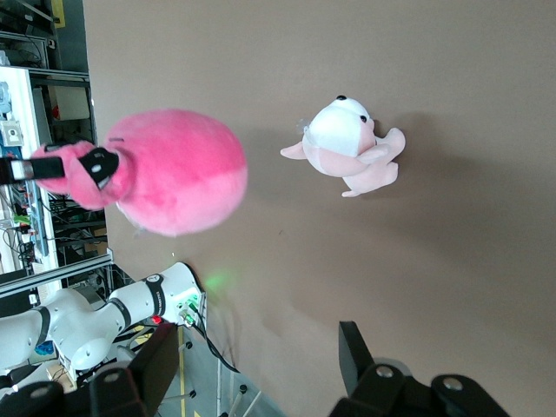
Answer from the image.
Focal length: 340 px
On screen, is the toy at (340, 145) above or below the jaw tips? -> Above.
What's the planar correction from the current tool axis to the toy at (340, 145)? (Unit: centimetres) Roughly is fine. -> 10 cm to the right, then 11 cm up.
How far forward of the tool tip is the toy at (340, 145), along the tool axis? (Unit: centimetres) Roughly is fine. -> About 31 cm.
